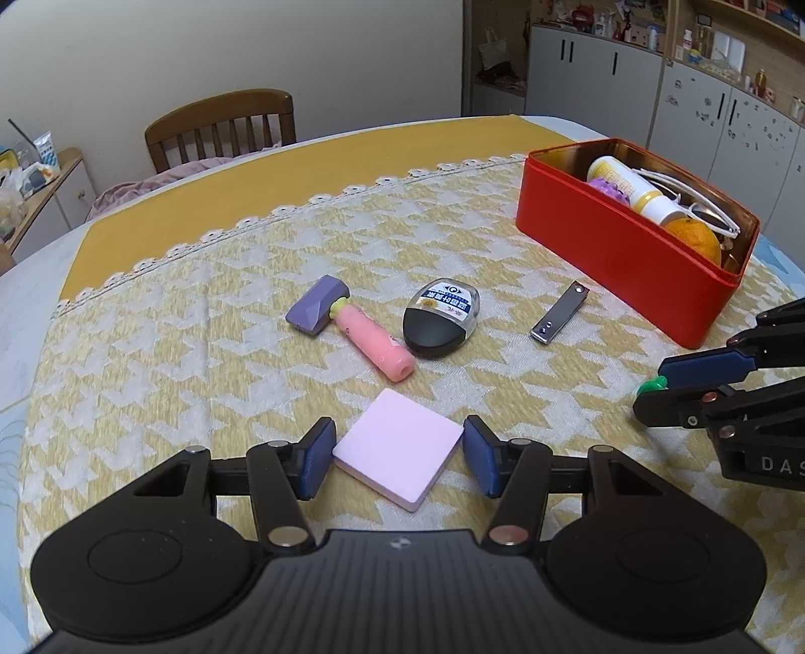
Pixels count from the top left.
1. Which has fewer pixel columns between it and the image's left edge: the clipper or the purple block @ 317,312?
The purple block
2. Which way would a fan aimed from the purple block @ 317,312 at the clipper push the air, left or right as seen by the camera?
Right
